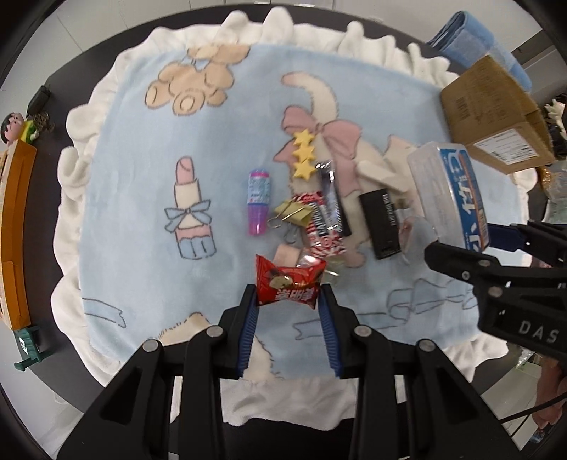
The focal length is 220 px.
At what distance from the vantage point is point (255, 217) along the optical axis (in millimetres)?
169

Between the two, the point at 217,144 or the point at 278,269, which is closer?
the point at 278,269

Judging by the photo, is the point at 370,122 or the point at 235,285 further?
the point at 370,122

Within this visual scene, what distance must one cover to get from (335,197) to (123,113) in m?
0.239

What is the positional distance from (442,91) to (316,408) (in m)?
0.426

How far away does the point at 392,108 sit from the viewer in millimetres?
199

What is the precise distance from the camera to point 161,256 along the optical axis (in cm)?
16.1

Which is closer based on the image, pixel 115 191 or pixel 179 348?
pixel 179 348

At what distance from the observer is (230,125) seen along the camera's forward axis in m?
0.174

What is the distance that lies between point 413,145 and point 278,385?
0.928 feet

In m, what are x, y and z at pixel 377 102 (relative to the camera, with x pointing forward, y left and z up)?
(0.197, -0.101, 0.149)

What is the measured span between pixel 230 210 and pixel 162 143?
95mm

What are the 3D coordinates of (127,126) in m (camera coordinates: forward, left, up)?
(0.157, 0.165, 0.110)

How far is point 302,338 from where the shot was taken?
6.87 inches

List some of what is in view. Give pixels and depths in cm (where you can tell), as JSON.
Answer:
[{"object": "folded blue cloth", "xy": [478, 39]}, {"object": "cardboard box", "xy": [496, 113]}, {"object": "purple tube", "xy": [259, 202], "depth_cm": 16.8}, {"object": "blue blanket", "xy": [148, 248], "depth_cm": 15.9}, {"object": "red snack packet", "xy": [288, 285], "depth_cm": 10.5}, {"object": "orange box", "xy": [13, 230]}]

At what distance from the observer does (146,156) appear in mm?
160

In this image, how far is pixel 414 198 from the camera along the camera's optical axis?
0.639 ft

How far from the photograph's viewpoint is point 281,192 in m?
0.177
